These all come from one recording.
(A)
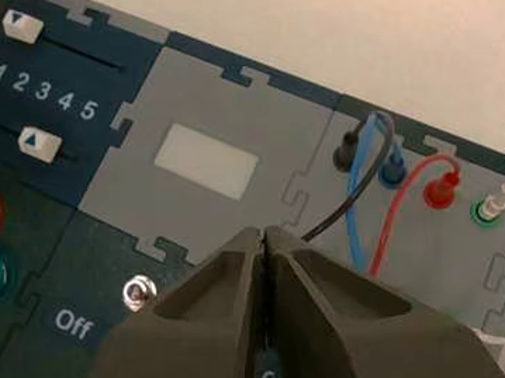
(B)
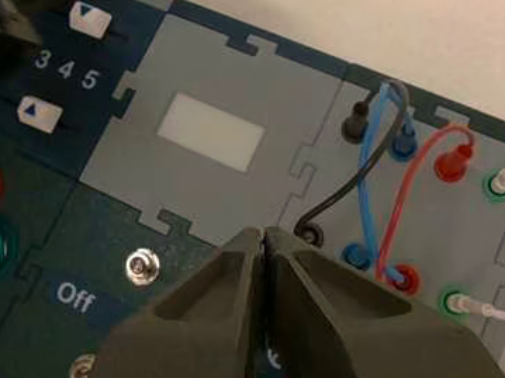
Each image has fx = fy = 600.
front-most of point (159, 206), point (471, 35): point (159, 206)
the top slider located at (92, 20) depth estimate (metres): 0.302
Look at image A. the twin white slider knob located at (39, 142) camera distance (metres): 0.296
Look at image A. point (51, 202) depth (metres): 0.302
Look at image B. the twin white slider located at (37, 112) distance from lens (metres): 0.287
